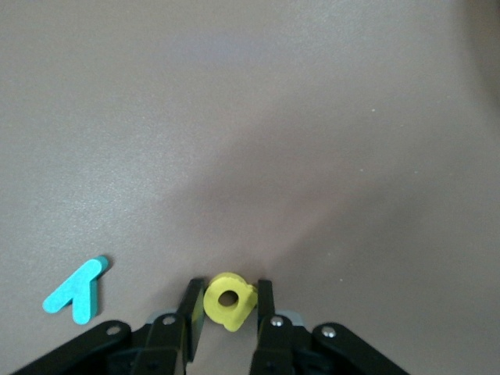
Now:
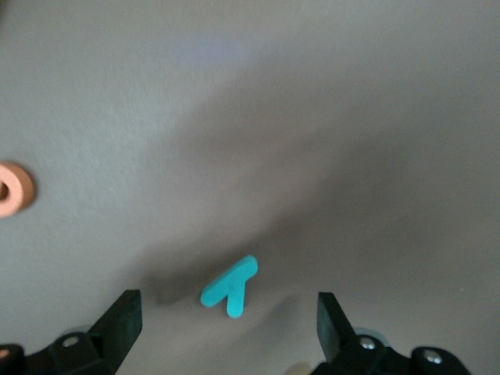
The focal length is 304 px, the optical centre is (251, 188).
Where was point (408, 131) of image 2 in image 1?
[256, 118]
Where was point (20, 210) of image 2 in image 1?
out of view
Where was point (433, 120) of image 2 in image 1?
[279, 106]
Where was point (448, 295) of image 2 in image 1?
[329, 289]
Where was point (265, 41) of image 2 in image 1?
[104, 46]
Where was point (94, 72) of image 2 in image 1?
out of view
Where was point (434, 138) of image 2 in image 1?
[284, 123]
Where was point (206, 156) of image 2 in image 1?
[55, 157]
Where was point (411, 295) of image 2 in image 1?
[288, 291]
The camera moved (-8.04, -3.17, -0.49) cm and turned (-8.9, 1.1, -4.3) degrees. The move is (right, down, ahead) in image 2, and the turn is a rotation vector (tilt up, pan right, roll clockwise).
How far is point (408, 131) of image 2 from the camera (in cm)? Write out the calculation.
In image 1: (256, 118)
Lens distortion: small
Corrected for the turn = (256, 118) rotated by (8.9, -1.1, 4.3) degrees = (258, 66)
Parallax in x = 258 − 408 = -150 px
Pixels from centre = 258 − 251 = 7 px
Depth = (focal length × move right − pixels from centre × move ahead) ÷ parallax = (304 × (-8.04) − 7 × (-0.49)) ÷ (-150) = (-2444.16 − (-3.43)) ÷ (-150) = -2440.73 ÷ (-150) = 16.3 cm
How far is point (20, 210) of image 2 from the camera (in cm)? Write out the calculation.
In image 1: out of view, so can't triangulate
Estimated depth ≈ 15.2 cm
